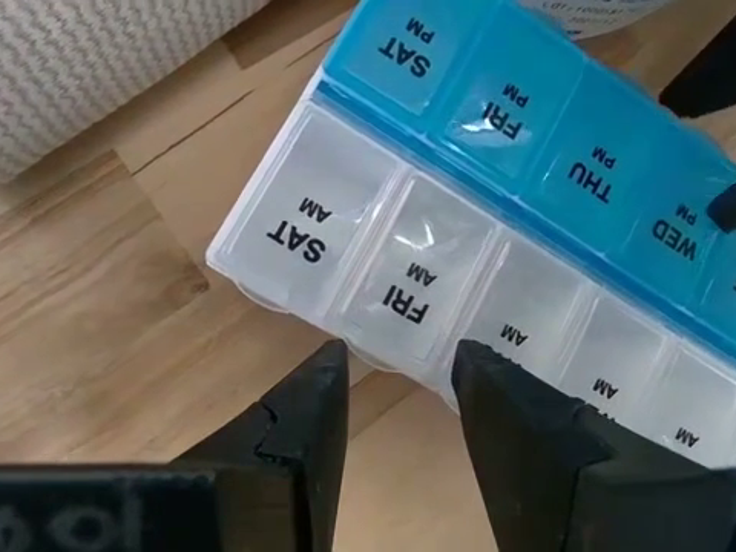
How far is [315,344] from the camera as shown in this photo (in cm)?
13.6

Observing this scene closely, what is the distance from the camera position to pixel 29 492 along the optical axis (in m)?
0.03

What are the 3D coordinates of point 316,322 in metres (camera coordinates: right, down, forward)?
(-0.010, 0.010, 0.101)

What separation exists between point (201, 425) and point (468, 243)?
0.08m

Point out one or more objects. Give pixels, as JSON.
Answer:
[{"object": "blue-and-clear plastic weekly pill organiser", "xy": [515, 230]}]

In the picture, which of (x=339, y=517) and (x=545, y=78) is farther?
(x=339, y=517)

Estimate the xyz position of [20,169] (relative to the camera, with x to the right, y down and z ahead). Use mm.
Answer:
(-81, -25, 114)

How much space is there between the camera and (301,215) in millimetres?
101

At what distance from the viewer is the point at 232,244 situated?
100 millimetres

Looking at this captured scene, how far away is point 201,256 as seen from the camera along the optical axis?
130 mm

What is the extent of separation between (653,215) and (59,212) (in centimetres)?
14.4

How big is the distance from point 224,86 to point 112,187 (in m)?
0.04

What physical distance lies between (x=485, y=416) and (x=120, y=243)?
0.10 metres

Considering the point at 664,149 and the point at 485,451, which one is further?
the point at 664,149

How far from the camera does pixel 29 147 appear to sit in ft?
0.36

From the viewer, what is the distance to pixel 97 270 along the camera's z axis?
0.12 meters

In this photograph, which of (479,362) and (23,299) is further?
(23,299)

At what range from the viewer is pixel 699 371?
11.7cm
